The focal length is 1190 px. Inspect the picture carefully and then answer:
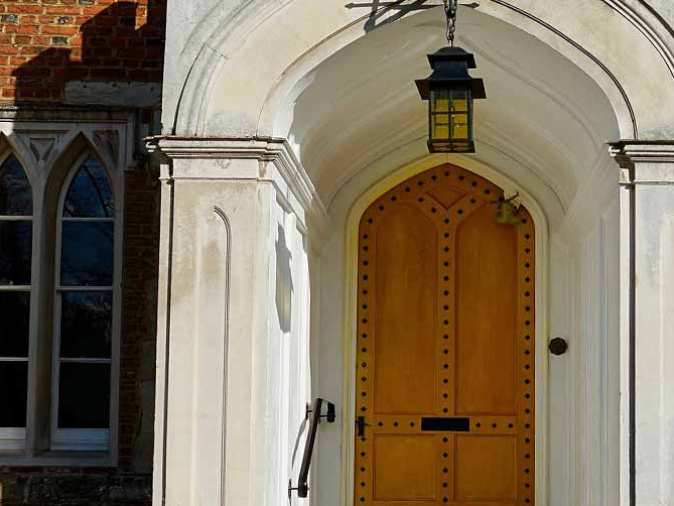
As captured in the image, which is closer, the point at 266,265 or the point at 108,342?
the point at 266,265

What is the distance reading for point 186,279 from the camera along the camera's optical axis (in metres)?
7.10

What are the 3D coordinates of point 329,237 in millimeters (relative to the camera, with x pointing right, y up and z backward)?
(-52, 126, -9823)

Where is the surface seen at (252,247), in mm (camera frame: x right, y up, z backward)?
(-491, 30, -7082)

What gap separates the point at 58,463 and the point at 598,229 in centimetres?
459

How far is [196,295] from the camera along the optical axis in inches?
279

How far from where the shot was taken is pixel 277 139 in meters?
7.18

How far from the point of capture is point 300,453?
28.8ft

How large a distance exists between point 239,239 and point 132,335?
269 cm

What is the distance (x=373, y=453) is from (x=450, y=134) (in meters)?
3.60

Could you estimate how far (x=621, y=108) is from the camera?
7.08m

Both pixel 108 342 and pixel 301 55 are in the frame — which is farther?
pixel 108 342

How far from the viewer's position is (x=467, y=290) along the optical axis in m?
9.75

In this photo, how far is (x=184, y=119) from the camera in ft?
23.8

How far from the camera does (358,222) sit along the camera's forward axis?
995 centimetres

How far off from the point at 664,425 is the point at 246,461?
95.6 inches

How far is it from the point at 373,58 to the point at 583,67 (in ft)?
4.60

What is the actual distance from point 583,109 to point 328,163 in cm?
217

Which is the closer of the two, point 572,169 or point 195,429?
point 195,429

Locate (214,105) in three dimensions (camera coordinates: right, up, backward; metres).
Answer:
(-0.73, 0.88, -7.26)

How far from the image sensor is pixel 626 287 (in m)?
6.90
